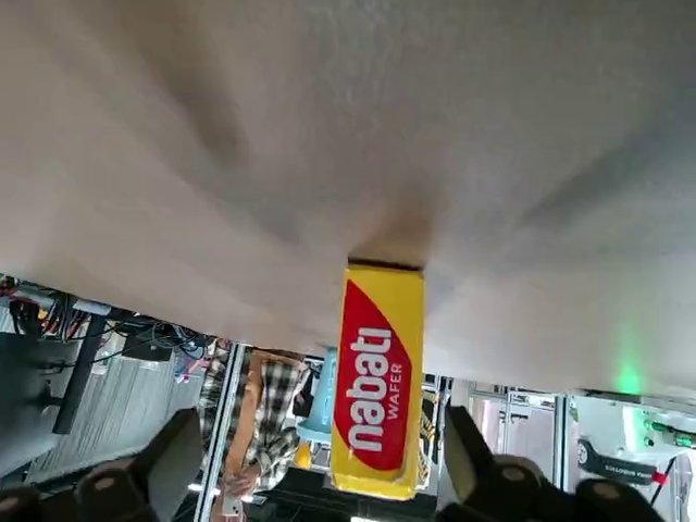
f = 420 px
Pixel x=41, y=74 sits 3.6 in from the camera.
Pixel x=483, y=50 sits 2.5 in from the camera.
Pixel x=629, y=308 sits 7.7 in from the camera.
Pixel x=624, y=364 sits 15.5 in from the camera.
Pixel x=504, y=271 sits 6.8 in from the camera.
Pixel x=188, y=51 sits 3.0 in from the camera.
